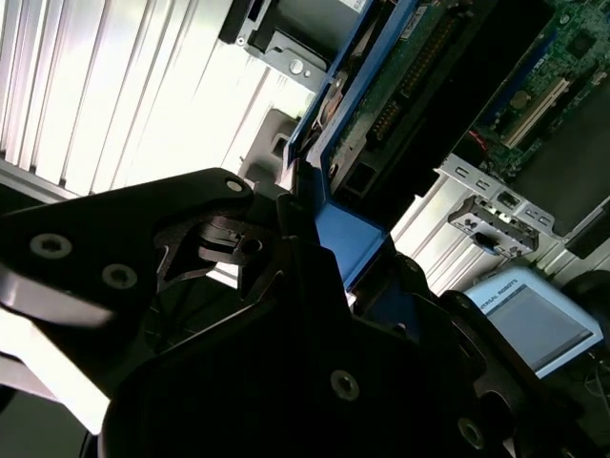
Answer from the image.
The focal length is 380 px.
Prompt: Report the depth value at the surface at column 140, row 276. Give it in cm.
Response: I'd say 7.1 centimetres.

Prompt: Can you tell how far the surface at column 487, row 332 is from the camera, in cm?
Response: Somewhere near 11.2 centimetres.

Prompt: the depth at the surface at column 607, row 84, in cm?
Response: 39.9 centimetres.

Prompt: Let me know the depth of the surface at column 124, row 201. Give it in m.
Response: Maybe 0.084 metres.

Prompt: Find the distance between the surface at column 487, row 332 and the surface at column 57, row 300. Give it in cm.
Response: About 11.0 centimetres.

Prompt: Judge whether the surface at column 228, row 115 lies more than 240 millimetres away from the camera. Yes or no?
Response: Yes.

